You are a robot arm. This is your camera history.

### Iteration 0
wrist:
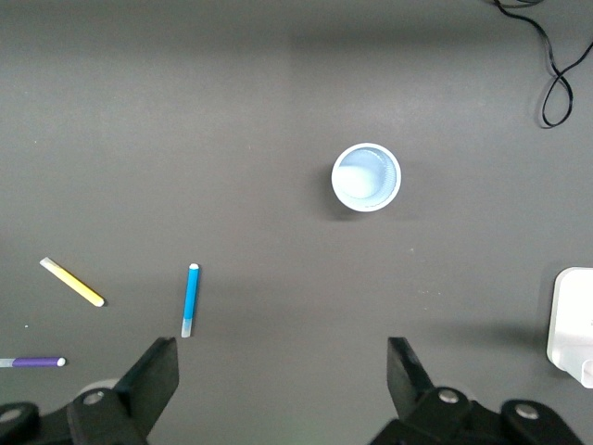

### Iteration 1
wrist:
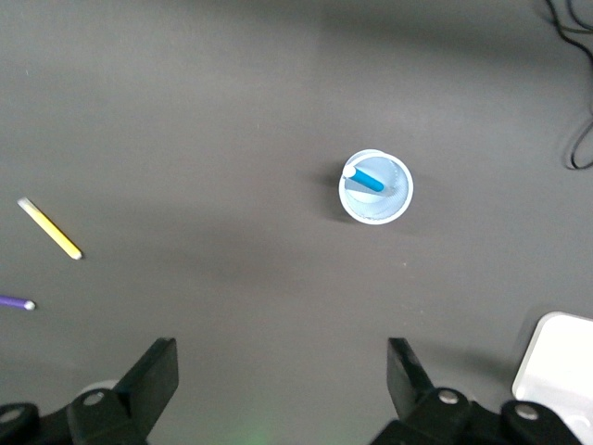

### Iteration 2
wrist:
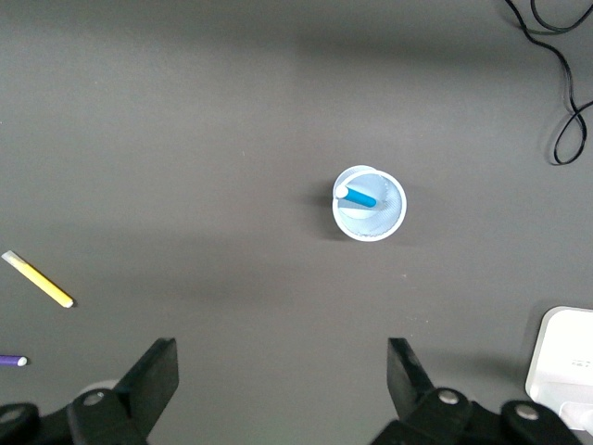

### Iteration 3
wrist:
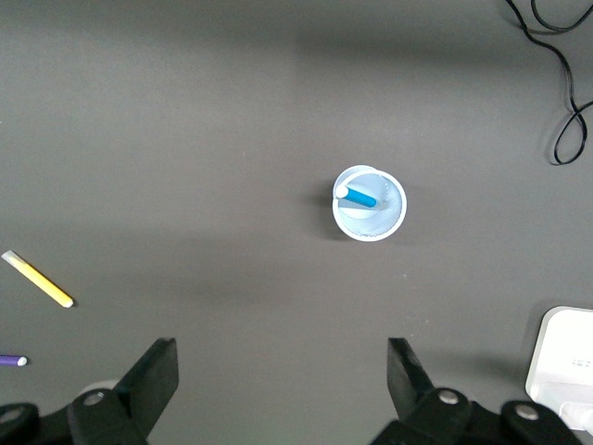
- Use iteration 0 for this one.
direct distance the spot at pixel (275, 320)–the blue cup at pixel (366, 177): 28.4cm
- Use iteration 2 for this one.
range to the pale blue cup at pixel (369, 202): 48.0cm
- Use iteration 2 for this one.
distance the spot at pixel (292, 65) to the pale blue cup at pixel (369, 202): 22.2cm
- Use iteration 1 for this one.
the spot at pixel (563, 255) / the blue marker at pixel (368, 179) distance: 33.0cm
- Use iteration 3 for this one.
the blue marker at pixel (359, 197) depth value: 45.2cm
